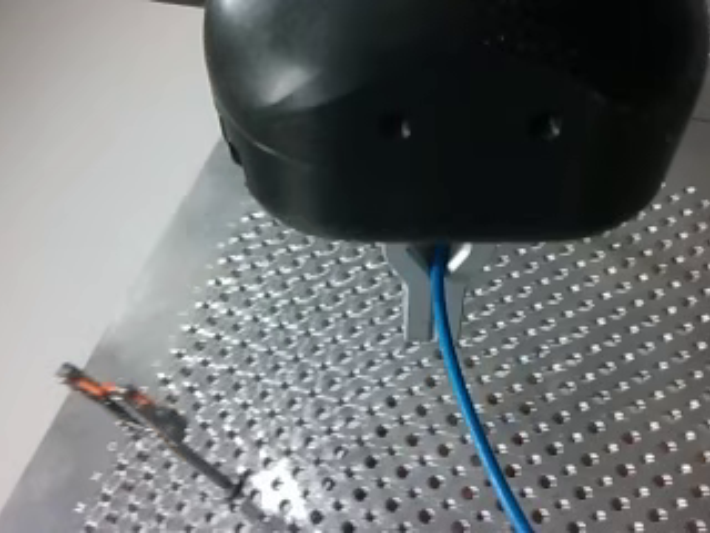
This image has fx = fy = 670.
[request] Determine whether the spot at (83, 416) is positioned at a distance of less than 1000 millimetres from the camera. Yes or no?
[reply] yes
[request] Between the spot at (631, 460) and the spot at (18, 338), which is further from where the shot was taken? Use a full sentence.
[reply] Of the spot at (18, 338) and the spot at (631, 460), the more distant from the viewpoint is the spot at (18, 338).
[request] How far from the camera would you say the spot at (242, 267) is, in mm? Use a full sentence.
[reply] From where the picture was taken, the spot at (242, 267) is about 490 millimetres away.
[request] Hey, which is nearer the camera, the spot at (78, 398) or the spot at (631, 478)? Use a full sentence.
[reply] Of the spot at (631, 478) and the spot at (78, 398), the one nearer the lens is the spot at (631, 478).
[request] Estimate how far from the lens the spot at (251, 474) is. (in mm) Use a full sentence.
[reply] Relative to the camera, the spot at (251, 474) sits at a depth of 410 millimetres.
